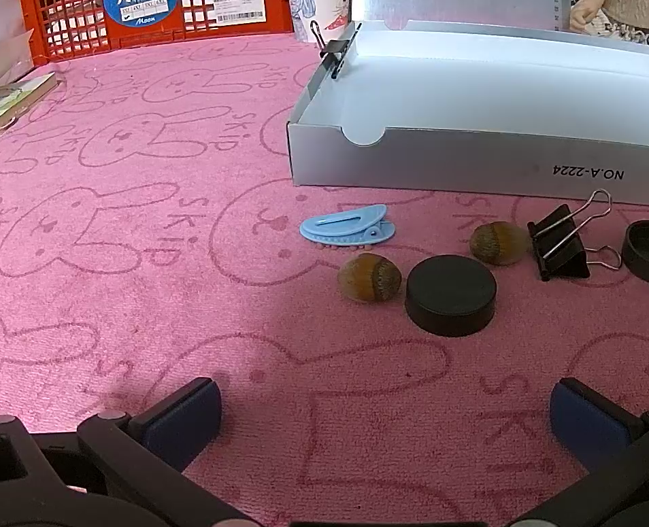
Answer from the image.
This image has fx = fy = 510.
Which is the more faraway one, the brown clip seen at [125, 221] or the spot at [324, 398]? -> no brown clip in view
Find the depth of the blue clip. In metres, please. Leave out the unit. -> 0.214
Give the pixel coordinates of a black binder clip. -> [562, 243]
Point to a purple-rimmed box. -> no purple-rimmed box visible
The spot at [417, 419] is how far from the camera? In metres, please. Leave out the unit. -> 0.152
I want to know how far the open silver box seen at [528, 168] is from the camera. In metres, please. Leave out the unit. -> 0.225
